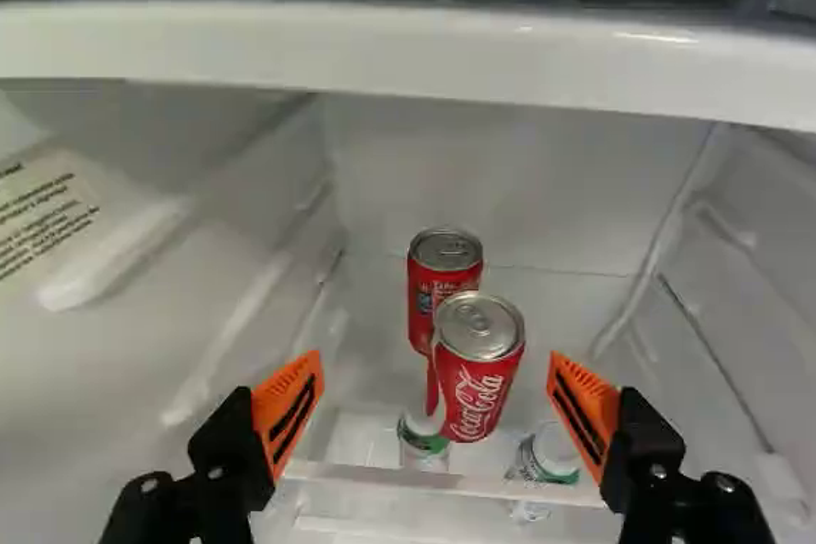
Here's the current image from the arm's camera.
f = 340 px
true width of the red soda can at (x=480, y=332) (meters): 0.049
